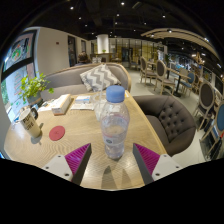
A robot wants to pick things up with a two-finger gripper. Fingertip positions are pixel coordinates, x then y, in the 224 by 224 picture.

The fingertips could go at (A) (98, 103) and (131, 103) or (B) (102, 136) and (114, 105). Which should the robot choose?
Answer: A

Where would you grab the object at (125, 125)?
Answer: [[94, 106], [134, 103]]

